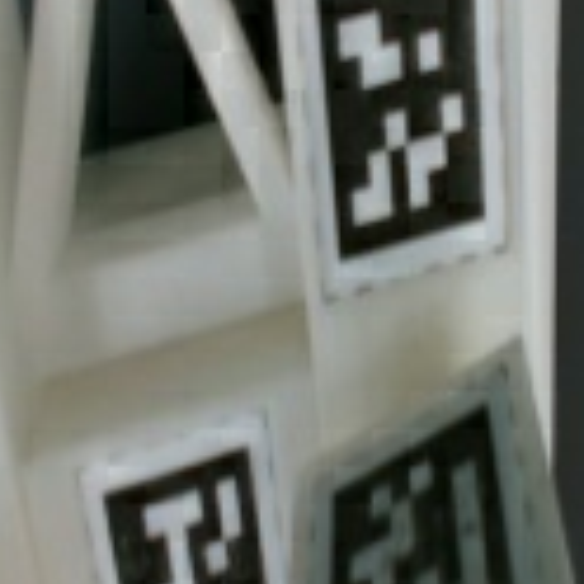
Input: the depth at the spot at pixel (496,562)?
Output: 7.5 cm.
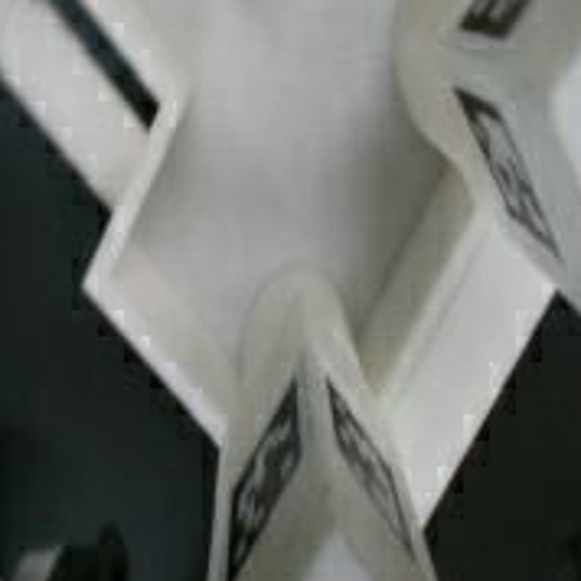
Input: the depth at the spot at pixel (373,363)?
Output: 14.3 cm.
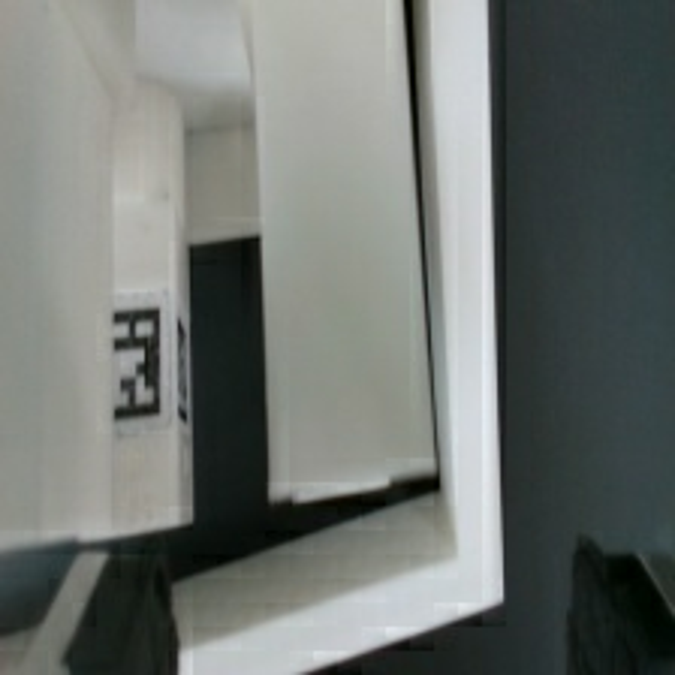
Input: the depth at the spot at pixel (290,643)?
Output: 21.8 cm.
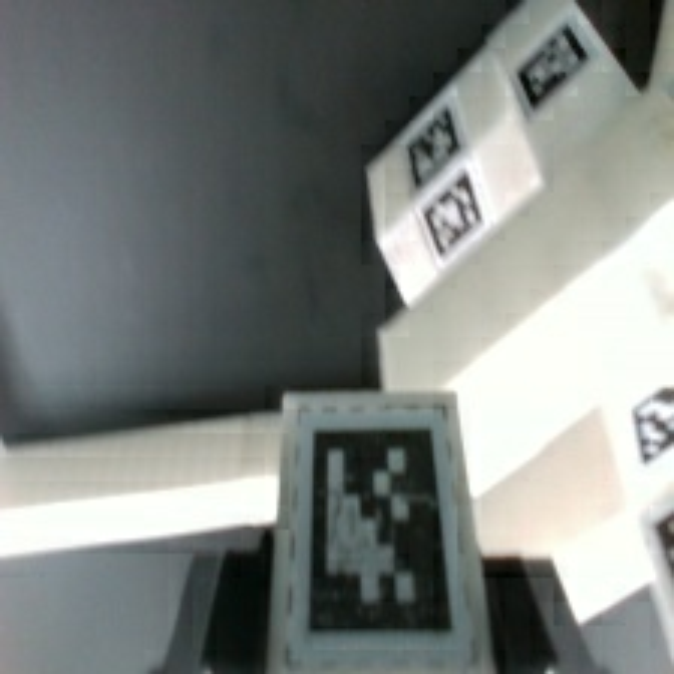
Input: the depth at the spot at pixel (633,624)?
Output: 37.8 cm.
